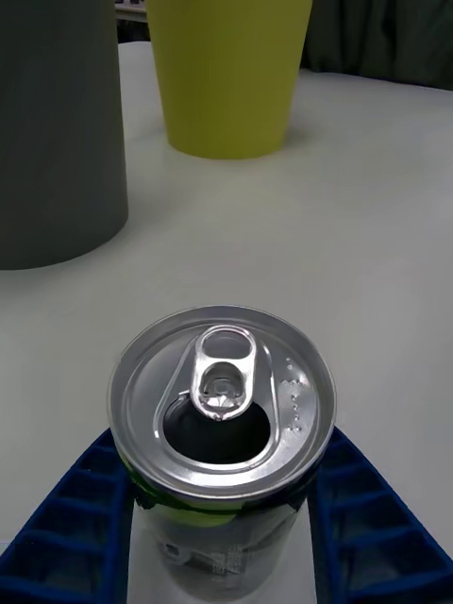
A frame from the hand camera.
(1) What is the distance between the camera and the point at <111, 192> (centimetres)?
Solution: 29.6 centimetres
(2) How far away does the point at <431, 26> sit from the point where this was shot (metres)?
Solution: 0.674 metres
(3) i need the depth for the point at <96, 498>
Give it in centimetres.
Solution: 10.6 centimetres
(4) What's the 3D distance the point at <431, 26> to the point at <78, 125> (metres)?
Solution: 0.751 metres
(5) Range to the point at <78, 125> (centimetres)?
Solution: 24.2 centimetres
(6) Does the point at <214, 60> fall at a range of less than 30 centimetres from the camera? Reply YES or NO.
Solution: NO
